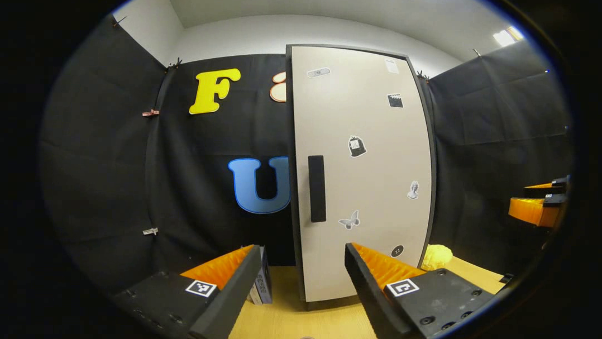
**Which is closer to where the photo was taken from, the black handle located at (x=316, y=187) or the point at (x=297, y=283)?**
black handle located at (x=316, y=187)

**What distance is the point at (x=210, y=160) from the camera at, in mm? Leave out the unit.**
805

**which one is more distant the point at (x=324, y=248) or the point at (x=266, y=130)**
point at (x=266, y=130)

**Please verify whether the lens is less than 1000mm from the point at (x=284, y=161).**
Yes.

